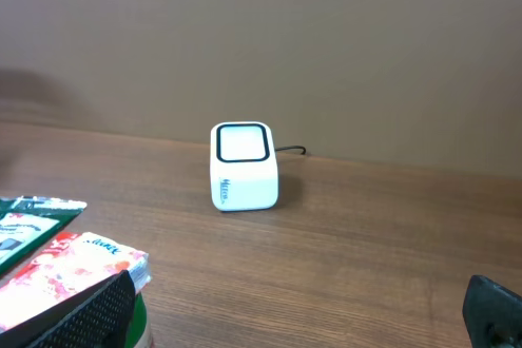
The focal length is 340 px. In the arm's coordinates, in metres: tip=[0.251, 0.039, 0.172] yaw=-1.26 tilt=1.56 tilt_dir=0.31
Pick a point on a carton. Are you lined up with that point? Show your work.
Carton: at (60, 277)
Where the gripper would land if it went straight down: below the image
Error right in the image: about -0.135 m
Error up in the image: about 0.078 m
Image right, in the arm's axes = (cos(yaw), sin(yaw)) = (cos(-1.26), sin(-1.26)) = (0.306, -0.952)
Image up, in the arm's axes = (-sin(yaw), cos(yaw)) = (0.952, 0.306)
Move = error right * image right + error up * image up = -0.135 * (0.306, -0.952) + 0.078 * (0.952, 0.306) = (0.033, 0.152) m
New position = tip + move = (0.251, 0.039) + (0.033, 0.152) = (0.284, 0.191) m
Length of the move = sqrt(0.033^2 + 0.152^2) = 0.156 m
Lined up (within 0.02 m)? 0.156 >= 0.02, so no
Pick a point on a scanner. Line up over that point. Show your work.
Scanner: at (246, 167)
Where the gripper would land if it went straight down: below the image
Error right in the image: about -0.066 m
Error up in the image: about 0.338 m
Image right, in the arm's axes = (cos(yaw), sin(yaw)) = (cos(-1.26), sin(-1.26)) = (0.306, -0.952)
Image up, in the arm's axes = (-sin(yaw), cos(yaw)) = (0.952, 0.306)
Move = error right * image right + error up * image up = -0.066 * (0.306, -0.952) + 0.338 * (0.952, 0.306) = (0.302, 0.166) m
New position = tip + move = (0.251, 0.039) + (0.302, 0.166) = (0.553, 0.205) m
Length of the move = sqrt(0.302^2 + 0.166^2) = 0.345 m
Lined up before the move (within 0.02 m)? 0.345 >= 0.02, so no
